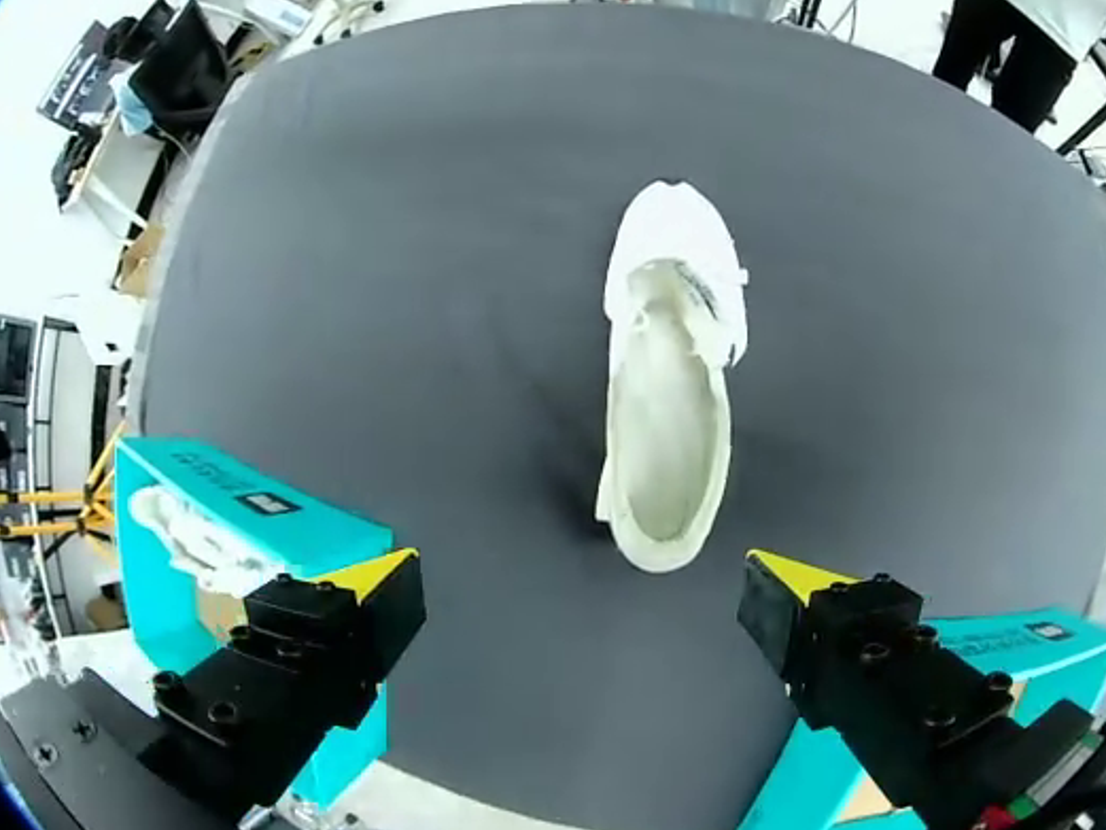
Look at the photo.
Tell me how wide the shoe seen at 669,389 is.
7.0 cm.
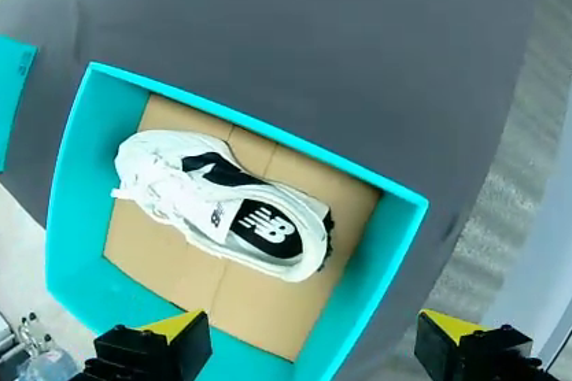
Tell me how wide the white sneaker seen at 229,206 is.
9.2 cm.
